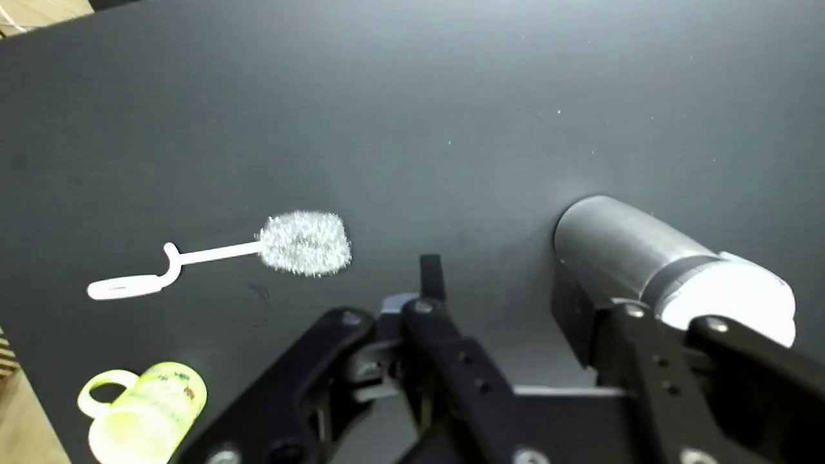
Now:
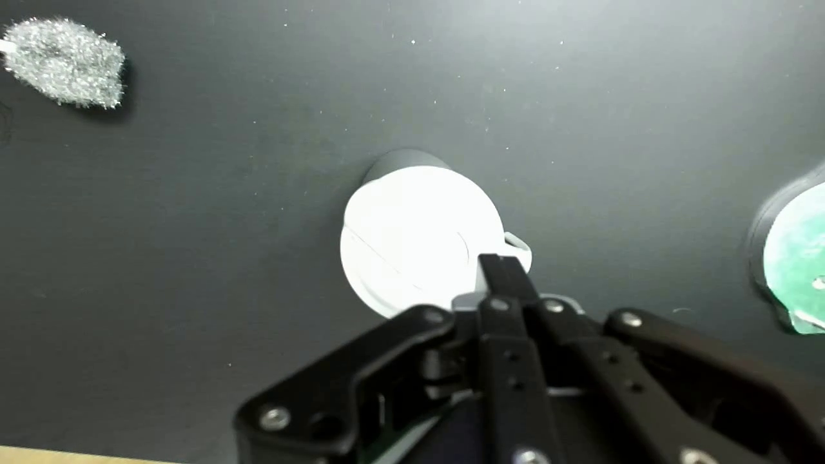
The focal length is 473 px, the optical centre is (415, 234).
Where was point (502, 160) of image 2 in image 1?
[668, 175]
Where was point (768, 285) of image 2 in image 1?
out of view
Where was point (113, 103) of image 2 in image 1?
[348, 259]
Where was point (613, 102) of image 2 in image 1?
[756, 86]
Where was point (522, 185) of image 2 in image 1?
[692, 189]
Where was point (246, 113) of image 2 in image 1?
[441, 222]
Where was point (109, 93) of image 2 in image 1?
[346, 254]
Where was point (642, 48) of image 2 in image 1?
[771, 29]
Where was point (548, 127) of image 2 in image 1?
[702, 132]
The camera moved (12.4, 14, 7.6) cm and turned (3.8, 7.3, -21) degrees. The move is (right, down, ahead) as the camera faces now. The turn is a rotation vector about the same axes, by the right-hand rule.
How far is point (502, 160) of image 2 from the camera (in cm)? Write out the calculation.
Match in image 1: (668, 175)
Lens distortion: small
With the camera's turn undone = (668, 175) rotated by (-3.8, -7.3, 21) degrees = (595, 287)
Parallax in y = 287 - 160 = 127 px
Pixels from centre = 287 - 234 = 53 px
Depth = (focal length * move down - pixels from centre * move ahead) / parallax = (473 * 14 - 53 * 7.6) / 127 = (6622 - 402.8) / 127 = 6219.2 / 127 = 49.0 cm
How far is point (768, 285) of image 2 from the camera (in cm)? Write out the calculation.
Match in image 1: out of view, so can't triangulate
Depth by eye ≈ 50.9 cm
